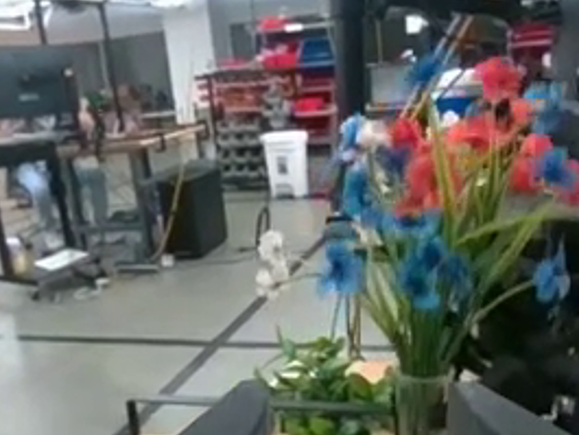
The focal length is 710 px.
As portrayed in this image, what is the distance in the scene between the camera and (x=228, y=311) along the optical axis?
12.140 ft

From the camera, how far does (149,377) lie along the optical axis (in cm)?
299.8

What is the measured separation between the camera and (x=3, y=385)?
9.964ft

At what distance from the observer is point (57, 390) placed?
293.7cm

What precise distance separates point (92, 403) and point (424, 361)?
251.9 cm

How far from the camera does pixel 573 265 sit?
54.8 cm

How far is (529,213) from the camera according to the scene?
0.47 m

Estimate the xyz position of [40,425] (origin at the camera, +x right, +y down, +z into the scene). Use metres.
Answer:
(-0.949, 0.790, 2.632)

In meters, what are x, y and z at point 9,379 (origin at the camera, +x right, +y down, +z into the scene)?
(-1.252, 0.724, 3.114)

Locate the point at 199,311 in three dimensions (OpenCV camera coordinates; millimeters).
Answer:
(-477, 504, 3747)

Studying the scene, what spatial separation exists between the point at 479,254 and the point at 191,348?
9.570ft

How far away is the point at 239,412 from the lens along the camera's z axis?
0.298 feet

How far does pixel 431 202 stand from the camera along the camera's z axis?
18.22 inches

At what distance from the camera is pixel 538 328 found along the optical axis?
1.728ft
